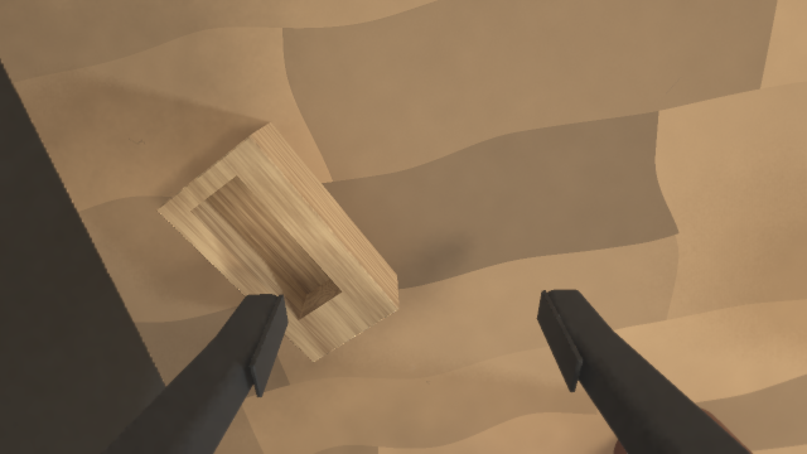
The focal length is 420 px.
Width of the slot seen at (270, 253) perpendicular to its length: 2.0cm
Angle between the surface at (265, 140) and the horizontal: 90°
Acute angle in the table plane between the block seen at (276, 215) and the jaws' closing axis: 55°
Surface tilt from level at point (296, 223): 0°
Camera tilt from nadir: 23°
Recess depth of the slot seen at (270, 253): 1.7cm
